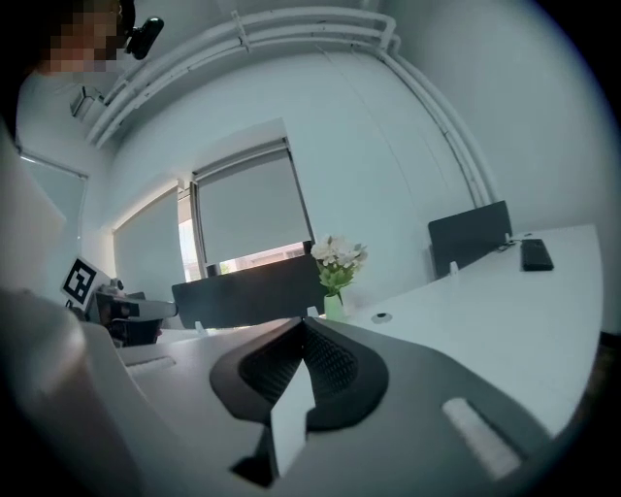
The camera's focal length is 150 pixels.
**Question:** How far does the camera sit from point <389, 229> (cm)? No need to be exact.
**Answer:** 61cm

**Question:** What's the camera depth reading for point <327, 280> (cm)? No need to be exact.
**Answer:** 37cm

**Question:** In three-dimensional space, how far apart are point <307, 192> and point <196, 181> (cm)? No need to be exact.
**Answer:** 83cm

